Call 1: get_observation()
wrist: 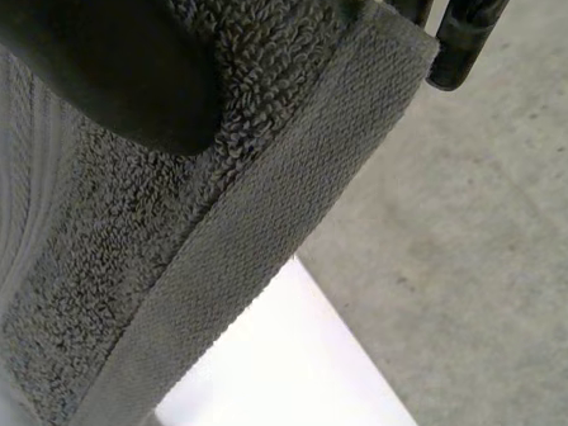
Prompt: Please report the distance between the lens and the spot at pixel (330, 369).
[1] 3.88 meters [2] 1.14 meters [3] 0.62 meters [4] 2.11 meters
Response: 3

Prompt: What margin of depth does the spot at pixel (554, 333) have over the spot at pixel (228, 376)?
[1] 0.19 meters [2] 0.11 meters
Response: 1

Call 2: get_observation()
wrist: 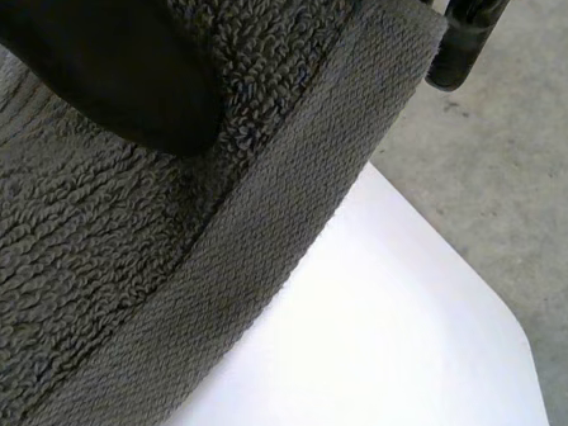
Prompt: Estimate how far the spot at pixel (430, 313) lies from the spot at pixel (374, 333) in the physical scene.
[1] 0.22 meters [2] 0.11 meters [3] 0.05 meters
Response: 2

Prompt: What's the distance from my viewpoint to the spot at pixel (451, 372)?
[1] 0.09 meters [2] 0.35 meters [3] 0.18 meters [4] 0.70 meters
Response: 2

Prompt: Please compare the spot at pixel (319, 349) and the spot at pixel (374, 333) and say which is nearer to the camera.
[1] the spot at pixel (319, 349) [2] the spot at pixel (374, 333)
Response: 1

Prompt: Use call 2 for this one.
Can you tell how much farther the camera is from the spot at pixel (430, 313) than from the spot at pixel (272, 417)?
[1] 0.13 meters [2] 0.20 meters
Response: 2

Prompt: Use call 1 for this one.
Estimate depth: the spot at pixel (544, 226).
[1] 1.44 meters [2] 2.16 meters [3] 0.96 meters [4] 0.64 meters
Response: 4

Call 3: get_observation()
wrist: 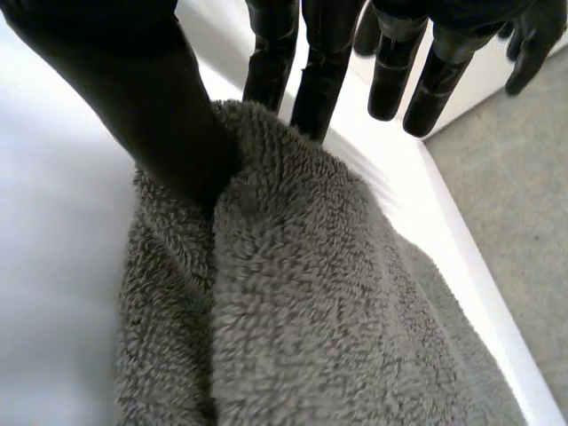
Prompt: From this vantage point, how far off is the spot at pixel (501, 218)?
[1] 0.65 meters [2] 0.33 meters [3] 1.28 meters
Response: 1

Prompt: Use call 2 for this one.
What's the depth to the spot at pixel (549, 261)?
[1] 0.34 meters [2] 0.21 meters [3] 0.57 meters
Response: 3

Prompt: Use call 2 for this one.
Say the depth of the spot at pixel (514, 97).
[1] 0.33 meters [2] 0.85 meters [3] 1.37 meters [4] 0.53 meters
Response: 4

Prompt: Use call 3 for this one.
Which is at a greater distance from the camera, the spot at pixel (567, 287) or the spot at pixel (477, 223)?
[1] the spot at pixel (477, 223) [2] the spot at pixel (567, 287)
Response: 1

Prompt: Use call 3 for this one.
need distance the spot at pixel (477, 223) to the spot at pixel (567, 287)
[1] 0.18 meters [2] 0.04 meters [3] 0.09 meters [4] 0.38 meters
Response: 1

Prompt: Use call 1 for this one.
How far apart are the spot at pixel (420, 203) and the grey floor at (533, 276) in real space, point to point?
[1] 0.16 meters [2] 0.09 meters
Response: 1

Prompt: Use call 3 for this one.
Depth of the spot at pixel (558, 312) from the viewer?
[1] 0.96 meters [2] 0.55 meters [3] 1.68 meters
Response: 2

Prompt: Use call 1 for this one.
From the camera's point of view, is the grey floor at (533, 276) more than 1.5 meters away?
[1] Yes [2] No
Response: 2

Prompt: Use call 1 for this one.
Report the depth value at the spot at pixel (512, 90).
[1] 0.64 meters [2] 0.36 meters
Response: 1

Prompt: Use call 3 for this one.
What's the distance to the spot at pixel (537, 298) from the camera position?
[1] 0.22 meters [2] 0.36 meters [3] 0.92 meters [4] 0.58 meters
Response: 4

